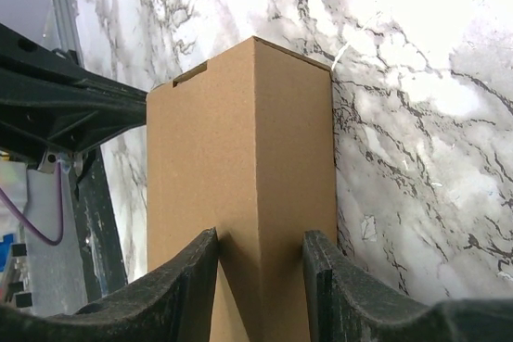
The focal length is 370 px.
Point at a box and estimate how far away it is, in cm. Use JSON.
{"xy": [240, 143], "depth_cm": 14.1}
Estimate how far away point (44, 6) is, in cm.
64.6
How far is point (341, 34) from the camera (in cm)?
17.2
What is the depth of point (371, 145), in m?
0.159
